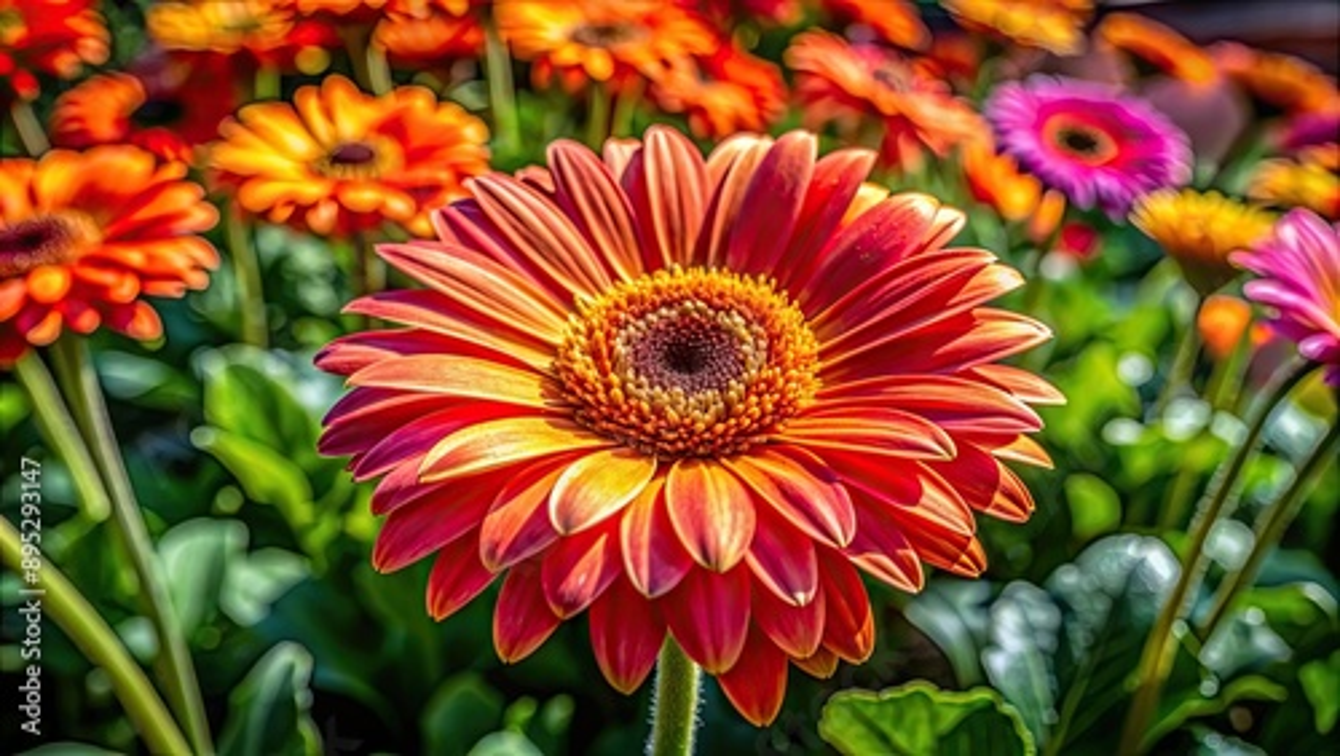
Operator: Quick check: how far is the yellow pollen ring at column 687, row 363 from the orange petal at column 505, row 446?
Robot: 1.9 inches
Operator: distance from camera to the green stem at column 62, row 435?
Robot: 14.5 inches
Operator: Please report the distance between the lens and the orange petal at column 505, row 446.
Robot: 11.6 inches
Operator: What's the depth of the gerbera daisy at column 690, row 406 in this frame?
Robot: 12.7 inches
